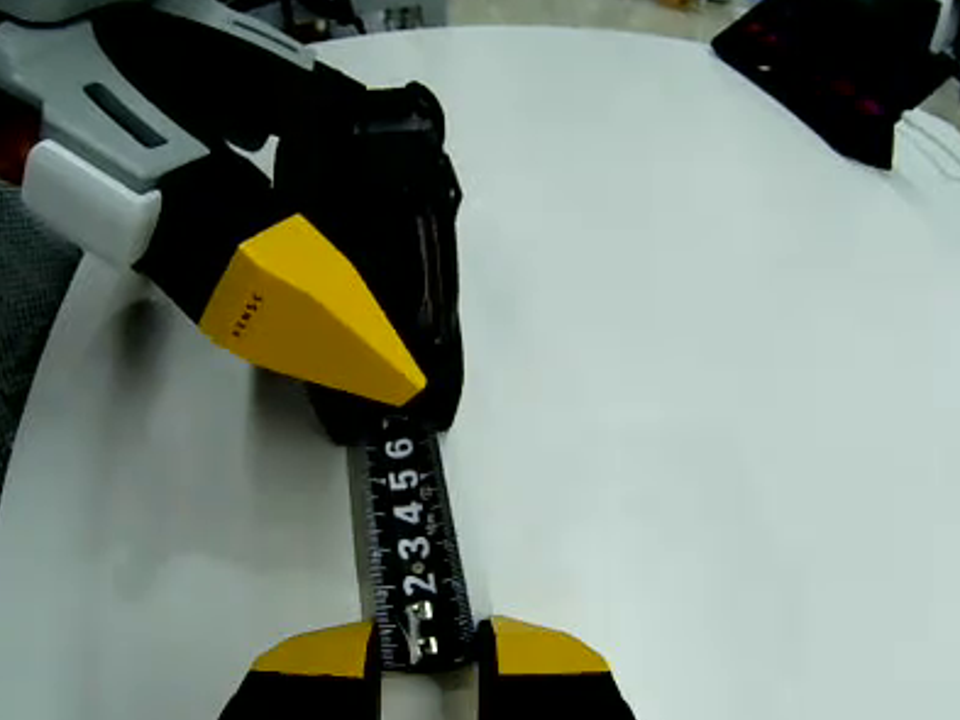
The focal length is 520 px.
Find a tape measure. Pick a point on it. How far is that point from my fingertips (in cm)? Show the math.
Where the fingertips would meet: pixel (444, 600), depth ~ 12.5 cm
Tape measure: pixel (421, 616), depth ~ 10.7 cm
Forward = object depth - fingertip depth = 10.7 - 12.5 = -1.8 cm
Right of the fingertips ~ -0.6 cm
Down from the fingertips ~ -0.5 cm
Distance = sqrt(forward**2 + right**2 + down**2) = sqrt((-1.8)**2 + (-0.6)**2 + (-0.5)**2) = 2.0 cm
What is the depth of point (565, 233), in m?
0.225
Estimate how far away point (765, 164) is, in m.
0.272
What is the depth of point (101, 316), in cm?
20.3
